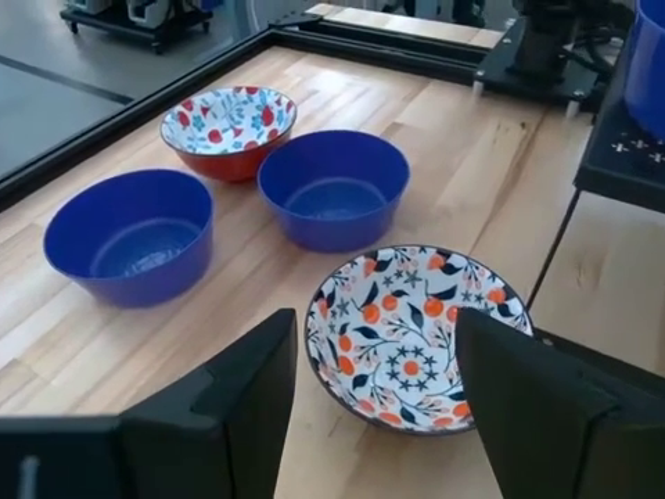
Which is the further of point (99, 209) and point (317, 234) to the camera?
point (99, 209)

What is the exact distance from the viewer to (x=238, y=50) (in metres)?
0.603

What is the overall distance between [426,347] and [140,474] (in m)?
0.256

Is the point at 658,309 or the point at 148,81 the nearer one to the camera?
the point at 658,309

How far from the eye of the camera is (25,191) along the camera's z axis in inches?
16.65

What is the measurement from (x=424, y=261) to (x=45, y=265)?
300 mm

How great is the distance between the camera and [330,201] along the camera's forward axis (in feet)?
1.305

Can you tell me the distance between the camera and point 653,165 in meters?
0.194

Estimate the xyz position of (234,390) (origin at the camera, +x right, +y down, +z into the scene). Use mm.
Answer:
(-15, 21, 67)

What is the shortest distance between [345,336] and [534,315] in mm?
134

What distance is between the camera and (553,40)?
1.559 feet

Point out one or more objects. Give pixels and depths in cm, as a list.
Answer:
- floral bowl [408,334]: 28.6 cm

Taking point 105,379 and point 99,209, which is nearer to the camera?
point 105,379

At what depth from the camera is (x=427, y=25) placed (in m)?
0.675

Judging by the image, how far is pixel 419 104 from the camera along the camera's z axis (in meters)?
0.516

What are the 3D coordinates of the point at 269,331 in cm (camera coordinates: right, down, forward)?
(-1.3, 1.7, 9.1)

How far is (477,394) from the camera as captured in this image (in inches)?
3.60

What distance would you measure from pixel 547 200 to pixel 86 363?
38.1 cm
